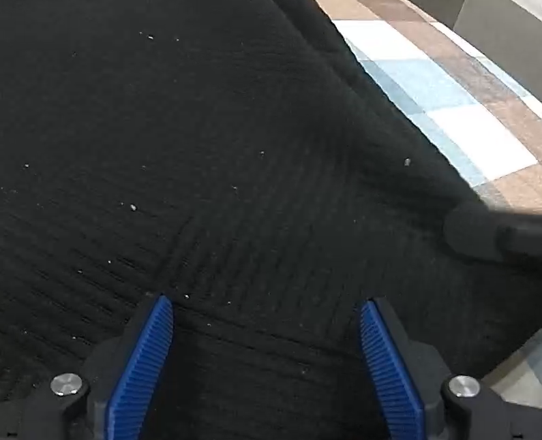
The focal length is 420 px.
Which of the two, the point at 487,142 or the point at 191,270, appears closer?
the point at 191,270

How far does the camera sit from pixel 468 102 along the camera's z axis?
0.311m

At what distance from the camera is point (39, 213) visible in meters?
0.146

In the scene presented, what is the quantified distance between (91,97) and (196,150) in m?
0.066

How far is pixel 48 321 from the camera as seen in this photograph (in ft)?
0.402

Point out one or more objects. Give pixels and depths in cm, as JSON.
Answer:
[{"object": "checked tablecloth", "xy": [455, 122], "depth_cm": 28.6}]

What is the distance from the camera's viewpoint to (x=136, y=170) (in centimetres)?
16.9

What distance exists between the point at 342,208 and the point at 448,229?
0.050m

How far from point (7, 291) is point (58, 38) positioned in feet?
0.553

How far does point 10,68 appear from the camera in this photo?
19.4 cm

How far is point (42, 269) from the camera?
13.3cm

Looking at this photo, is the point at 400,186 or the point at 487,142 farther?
the point at 487,142

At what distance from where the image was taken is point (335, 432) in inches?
4.70

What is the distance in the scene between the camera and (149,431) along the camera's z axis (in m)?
0.109

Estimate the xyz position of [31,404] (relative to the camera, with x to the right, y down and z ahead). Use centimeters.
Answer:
(-4.7, 3.8, 6.8)

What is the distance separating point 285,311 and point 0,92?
18.3 cm

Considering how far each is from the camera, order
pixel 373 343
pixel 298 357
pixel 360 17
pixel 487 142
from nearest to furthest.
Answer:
pixel 373 343, pixel 298 357, pixel 487 142, pixel 360 17

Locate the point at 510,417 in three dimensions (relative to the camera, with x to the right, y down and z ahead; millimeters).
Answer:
(51, 43, 71)
